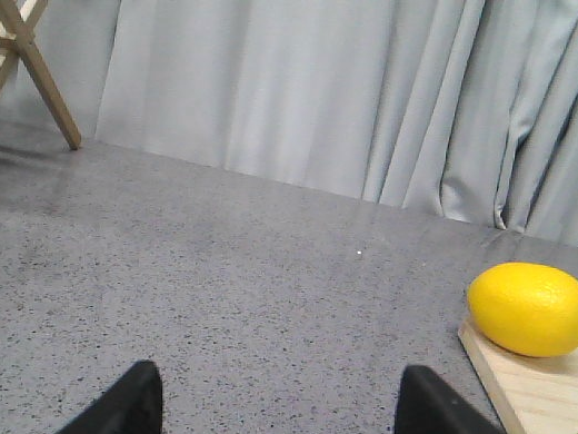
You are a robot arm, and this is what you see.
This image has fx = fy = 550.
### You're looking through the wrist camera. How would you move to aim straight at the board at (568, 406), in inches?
7.4 right, 6.1 down

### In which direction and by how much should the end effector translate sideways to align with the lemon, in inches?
6.9 right

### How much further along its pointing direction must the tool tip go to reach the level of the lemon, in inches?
9.5

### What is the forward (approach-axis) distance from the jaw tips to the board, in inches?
8.0

